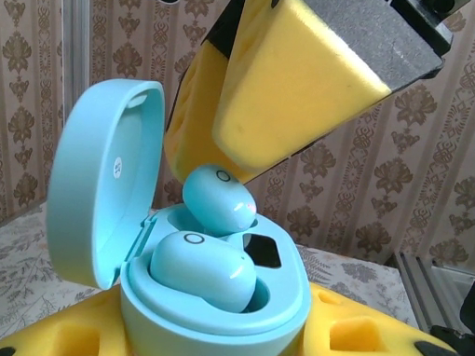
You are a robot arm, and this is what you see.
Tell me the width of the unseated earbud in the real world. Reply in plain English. The span of the unseated earbud from edge to edge is 2.0 cm.
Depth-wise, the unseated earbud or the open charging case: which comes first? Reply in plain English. Comparing the unseated earbud and the open charging case, the smaller distance from the camera belongs to the open charging case.
